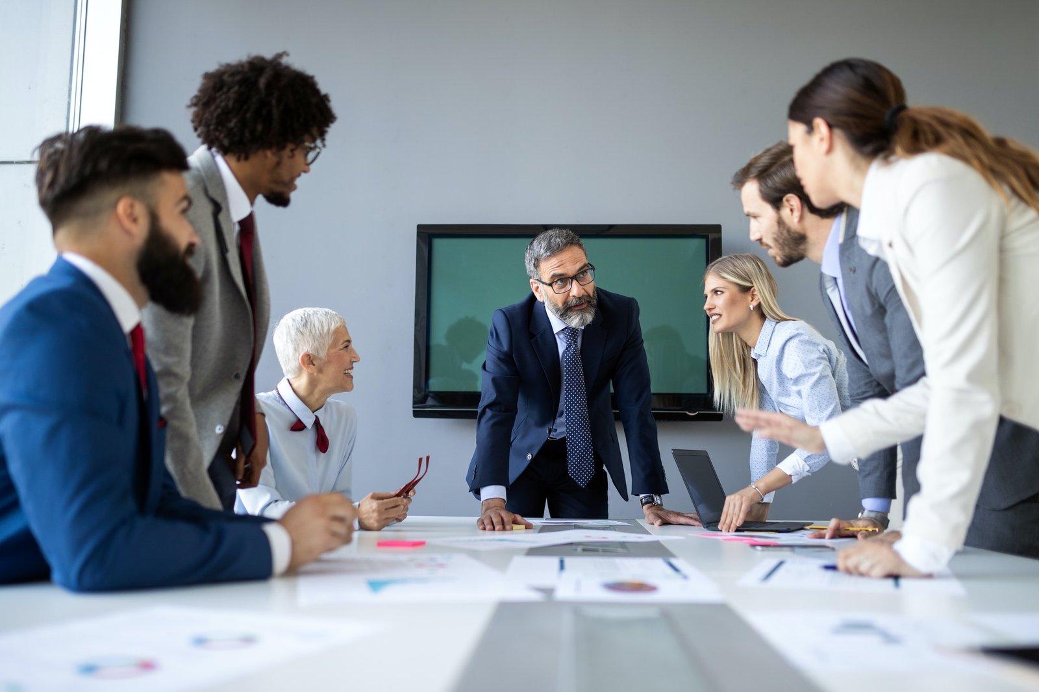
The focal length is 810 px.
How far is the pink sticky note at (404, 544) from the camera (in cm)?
153.8
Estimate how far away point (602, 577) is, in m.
1.12
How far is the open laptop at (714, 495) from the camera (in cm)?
218.0
